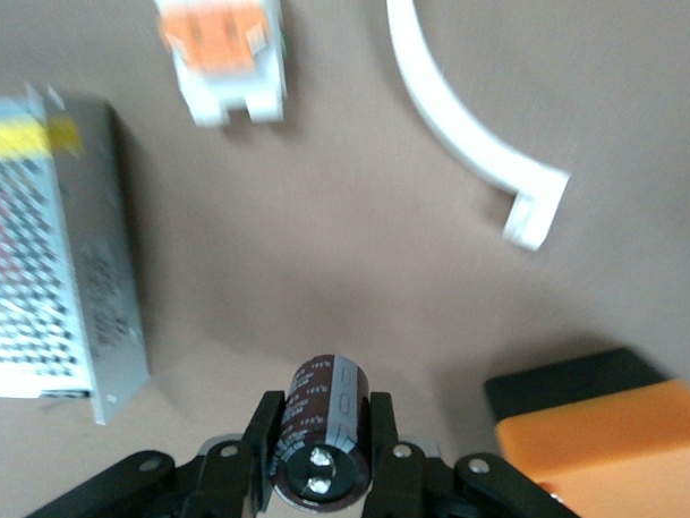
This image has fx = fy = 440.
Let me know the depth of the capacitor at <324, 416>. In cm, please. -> 12.7 cm.
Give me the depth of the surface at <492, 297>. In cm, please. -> 18.8 cm.
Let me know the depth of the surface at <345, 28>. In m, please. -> 0.166 m.
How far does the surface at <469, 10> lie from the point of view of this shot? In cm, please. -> 16.1 cm.
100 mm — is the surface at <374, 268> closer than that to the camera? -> Nope.
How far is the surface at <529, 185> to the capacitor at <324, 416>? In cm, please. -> 10.3 cm.
